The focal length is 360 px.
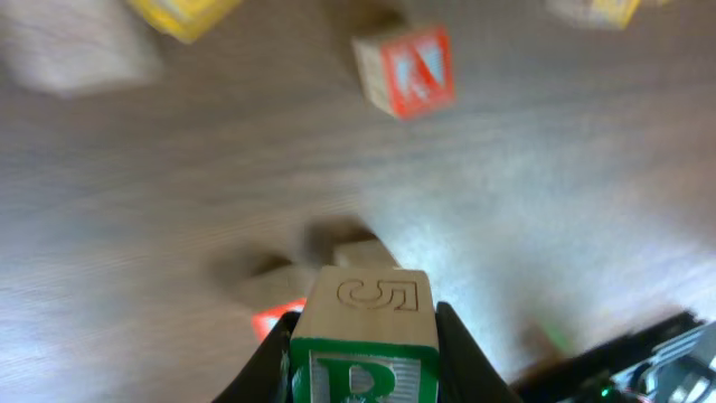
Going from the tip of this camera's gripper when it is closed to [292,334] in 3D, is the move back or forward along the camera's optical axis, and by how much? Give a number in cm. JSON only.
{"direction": "back", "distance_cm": 1.8}

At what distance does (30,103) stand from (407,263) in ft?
0.682

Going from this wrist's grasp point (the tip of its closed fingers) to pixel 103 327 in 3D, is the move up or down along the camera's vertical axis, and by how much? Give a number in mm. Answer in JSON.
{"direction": "down", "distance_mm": 32}

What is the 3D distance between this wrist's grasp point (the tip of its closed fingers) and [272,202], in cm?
10.9

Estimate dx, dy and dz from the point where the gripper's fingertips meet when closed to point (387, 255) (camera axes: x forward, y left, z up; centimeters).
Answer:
(14.0, -2.0, -0.1)

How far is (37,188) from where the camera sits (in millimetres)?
149

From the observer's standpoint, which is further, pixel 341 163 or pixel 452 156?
pixel 452 156

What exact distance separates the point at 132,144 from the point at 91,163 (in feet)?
0.061

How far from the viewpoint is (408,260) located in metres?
0.245

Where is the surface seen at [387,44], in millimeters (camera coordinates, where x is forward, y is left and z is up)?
(142, -12, 62)

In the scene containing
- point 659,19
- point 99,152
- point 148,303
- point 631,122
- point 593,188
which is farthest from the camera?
point 593,188

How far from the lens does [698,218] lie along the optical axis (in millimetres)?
366

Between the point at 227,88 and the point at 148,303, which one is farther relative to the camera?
the point at 148,303

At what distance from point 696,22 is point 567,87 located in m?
0.103

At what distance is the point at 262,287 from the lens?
213 millimetres

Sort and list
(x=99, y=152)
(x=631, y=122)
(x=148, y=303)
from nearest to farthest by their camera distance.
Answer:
(x=99, y=152) → (x=148, y=303) → (x=631, y=122)

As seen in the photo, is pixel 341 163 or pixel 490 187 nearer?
pixel 341 163

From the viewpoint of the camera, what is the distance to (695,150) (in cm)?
30.6

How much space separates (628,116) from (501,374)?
270 mm

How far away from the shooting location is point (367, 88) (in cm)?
17.7

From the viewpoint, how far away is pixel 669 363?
18.37 inches

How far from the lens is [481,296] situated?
0.295m

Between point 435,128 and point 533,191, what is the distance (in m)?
0.103

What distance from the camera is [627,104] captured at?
24.9cm

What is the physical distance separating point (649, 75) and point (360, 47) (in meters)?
0.214

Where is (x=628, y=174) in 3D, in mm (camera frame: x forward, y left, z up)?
(287, -216, 23)

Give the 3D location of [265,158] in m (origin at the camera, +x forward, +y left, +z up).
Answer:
(0.177, 0.045, 0.021)
